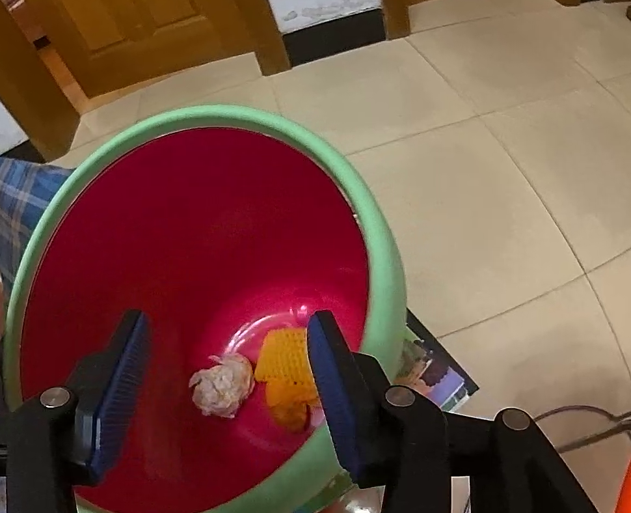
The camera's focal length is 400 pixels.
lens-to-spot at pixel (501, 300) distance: 695 mm
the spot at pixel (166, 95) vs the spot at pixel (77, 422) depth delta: 1246 mm
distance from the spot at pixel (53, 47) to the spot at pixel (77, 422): 1752 mm
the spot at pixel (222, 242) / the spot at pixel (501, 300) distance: 569 mm
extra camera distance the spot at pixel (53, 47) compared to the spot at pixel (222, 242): 876 mm
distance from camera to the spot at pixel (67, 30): 1162 mm
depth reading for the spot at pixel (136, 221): 281 mm
